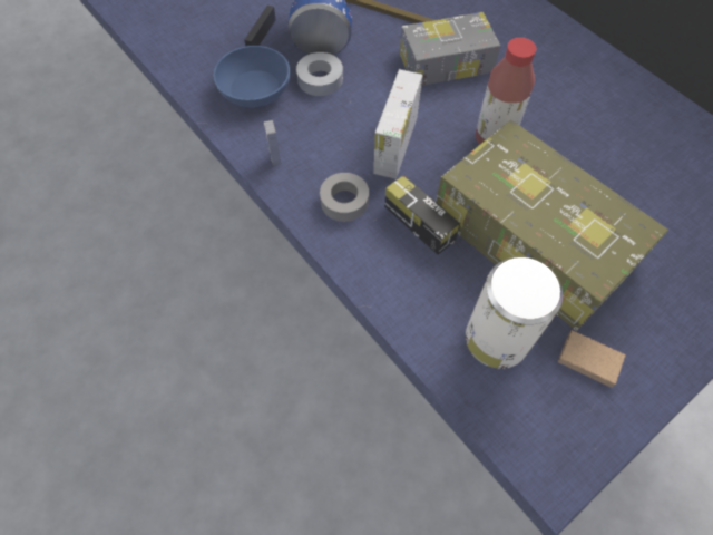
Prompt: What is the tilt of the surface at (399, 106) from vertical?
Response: 90 degrees

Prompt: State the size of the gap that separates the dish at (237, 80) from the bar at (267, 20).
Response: 2 cm

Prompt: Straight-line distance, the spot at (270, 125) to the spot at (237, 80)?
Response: 16 cm

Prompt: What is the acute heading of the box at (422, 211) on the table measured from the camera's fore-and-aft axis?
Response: 42 degrees

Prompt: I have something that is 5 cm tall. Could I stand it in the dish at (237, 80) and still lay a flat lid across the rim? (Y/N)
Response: N

